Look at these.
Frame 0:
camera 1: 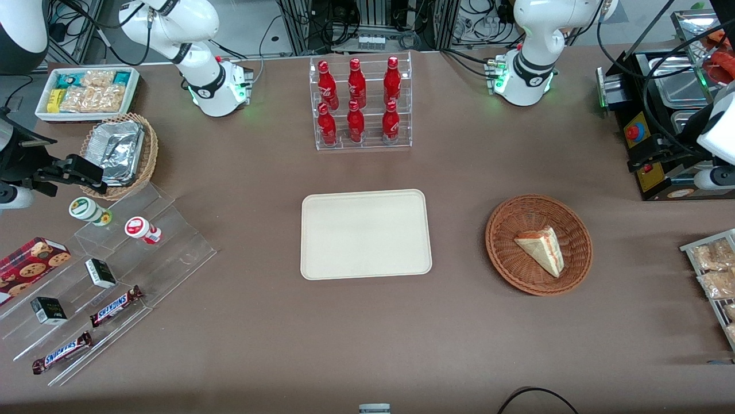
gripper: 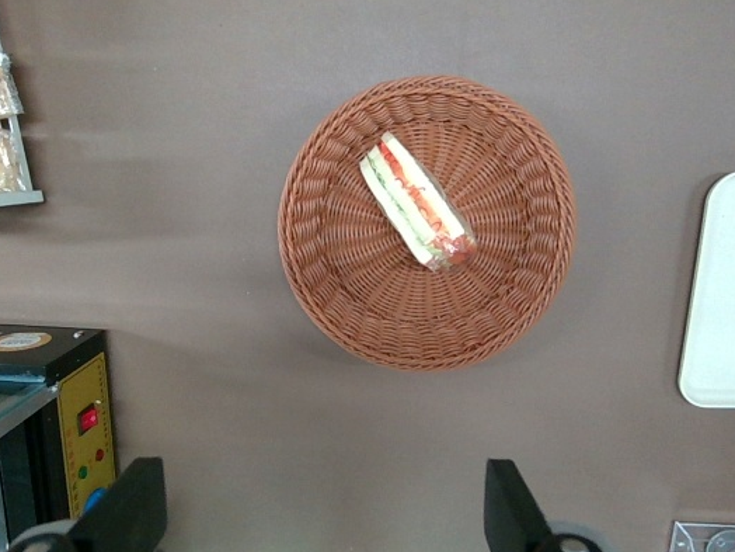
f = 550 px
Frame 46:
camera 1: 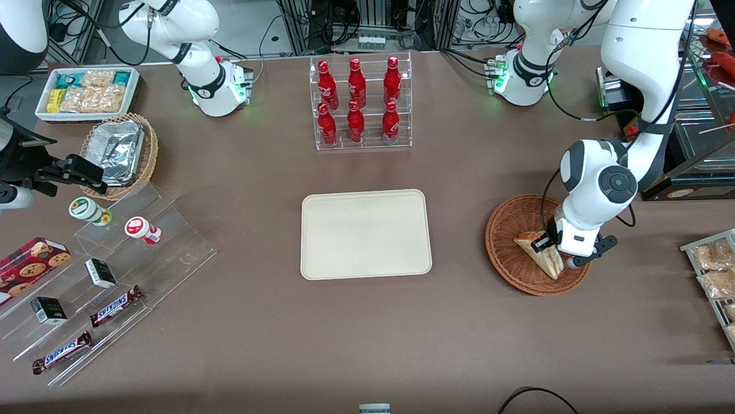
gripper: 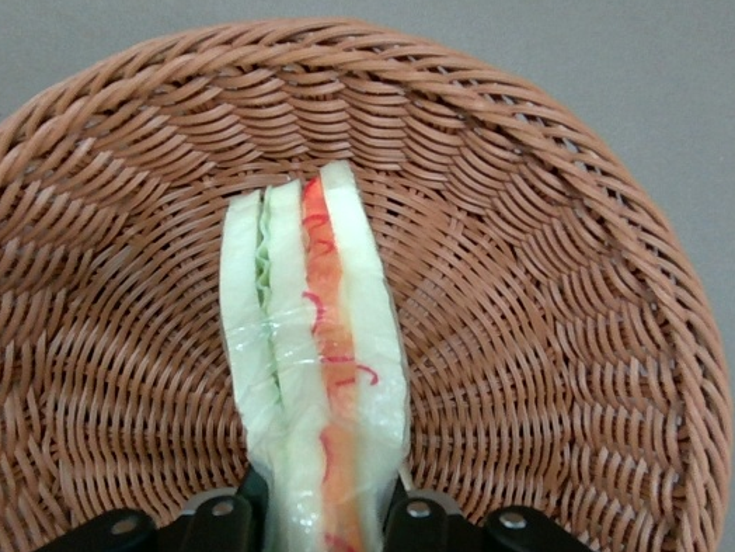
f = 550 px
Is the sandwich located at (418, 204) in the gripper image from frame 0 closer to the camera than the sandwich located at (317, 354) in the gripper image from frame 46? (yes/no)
no
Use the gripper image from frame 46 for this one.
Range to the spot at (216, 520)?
4.5 inches
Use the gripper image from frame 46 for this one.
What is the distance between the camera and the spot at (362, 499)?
5.2 inches
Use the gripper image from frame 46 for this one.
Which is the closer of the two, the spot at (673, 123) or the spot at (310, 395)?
the spot at (310, 395)
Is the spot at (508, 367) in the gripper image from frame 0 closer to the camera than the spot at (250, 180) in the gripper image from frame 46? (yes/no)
no
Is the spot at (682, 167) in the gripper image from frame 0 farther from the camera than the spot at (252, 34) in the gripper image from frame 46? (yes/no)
yes
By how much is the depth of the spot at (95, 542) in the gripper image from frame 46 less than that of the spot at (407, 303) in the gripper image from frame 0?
19.6 inches
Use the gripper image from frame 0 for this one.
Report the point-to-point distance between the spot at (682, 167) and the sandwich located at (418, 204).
11.8 inches
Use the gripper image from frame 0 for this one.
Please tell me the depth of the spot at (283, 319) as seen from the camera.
24.7 inches
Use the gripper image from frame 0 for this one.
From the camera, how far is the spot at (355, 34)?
22.0 inches
